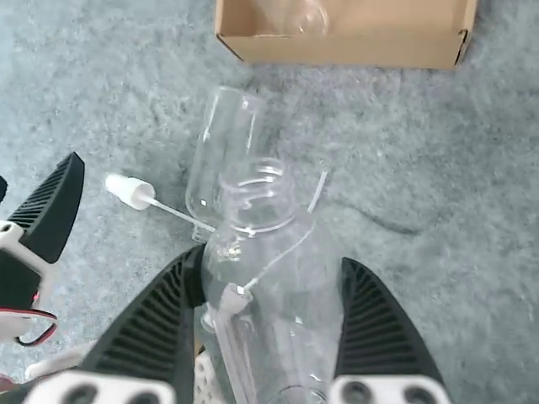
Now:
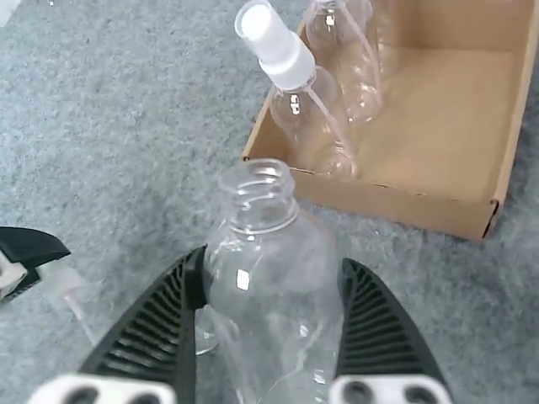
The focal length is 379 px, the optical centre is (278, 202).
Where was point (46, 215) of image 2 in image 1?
[35, 135]
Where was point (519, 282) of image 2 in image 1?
[487, 99]
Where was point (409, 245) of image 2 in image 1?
[389, 86]
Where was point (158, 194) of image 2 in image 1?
[139, 89]
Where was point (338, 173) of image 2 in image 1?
[310, 27]
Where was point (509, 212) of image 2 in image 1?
[477, 33]
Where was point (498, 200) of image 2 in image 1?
[466, 29]
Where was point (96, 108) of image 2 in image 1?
[35, 7]
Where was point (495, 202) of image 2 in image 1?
[464, 31]
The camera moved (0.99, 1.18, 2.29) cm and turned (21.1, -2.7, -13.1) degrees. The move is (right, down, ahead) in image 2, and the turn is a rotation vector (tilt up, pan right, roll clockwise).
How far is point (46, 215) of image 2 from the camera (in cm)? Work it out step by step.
Same point in image 1: (35, 135)
Lens distortion: small
With the camera's turn undone = (35, 135) rotated by (-21.1, 2.7, 13.1) degrees = (69, 225)
Shift in x = 69 − 46 = 23 px
Pixels from centre = 69 − 278 = -209 px
Depth = (focal length × move right − pixels from centre × move ahead) ÷ shift = (379 × 0.99 − (-209) × 2.29) ÷ 23 = (375.21 − (-478.61)) ÷ 23 = 853.82 ÷ 23 = 37.1 cm
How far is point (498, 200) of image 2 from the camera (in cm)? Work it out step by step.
Same point in image 1: (466, 29)
Lens distortion: small
With the camera's turn undone = (466, 29) rotated by (-21.1, 2.7, 13.1) degrees = (492, 221)
Shift in y = 221 − 200 = 21 px
Pixels from centre = 221 − 202 = 19 px
Depth = (focal length × move down − pixels from centre × move ahead) ÷ shift = (379 × 1.18 − 19 × 2.29) ÷ 21 = (447.22 − 43.51) ÷ 21 = 403.71 ÷ 21 = 19.2 cm
